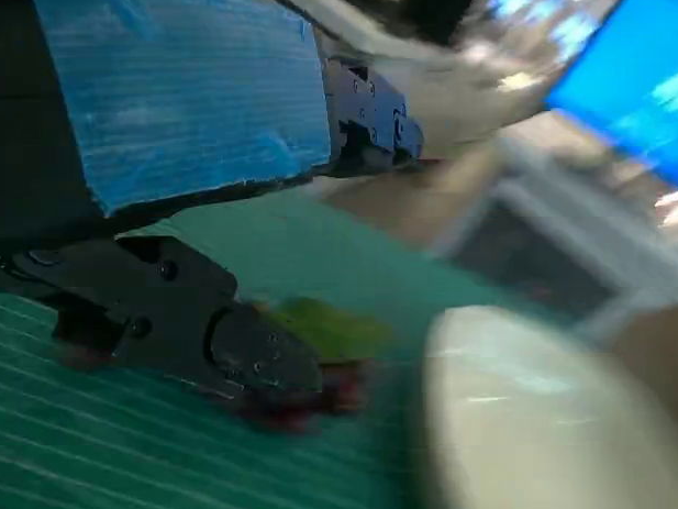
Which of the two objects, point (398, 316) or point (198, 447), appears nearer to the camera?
point (198, 447)

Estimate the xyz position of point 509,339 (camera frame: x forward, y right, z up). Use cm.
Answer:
(38.4, 15.2, -7.6)

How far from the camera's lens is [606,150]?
119.3cm

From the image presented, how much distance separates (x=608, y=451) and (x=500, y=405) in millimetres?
89

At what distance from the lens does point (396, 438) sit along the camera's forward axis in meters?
0.306

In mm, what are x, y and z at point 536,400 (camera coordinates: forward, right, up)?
(392, 181, -134)

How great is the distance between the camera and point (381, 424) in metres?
0.307

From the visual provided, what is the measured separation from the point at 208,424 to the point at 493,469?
0.741 feet

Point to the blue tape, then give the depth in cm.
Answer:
[174, 87], 5.3 cm

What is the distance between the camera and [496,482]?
324 mm

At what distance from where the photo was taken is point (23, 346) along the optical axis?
0.212 metres

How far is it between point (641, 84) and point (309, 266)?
3.853ft

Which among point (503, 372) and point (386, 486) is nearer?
point (386, 486)

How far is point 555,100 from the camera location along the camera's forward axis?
1.200 m

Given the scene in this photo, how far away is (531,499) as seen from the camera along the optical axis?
33.2 centimetres

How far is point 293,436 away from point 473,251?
1.130m

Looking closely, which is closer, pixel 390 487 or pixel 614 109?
pixel 390 487

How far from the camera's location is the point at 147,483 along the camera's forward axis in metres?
0.201
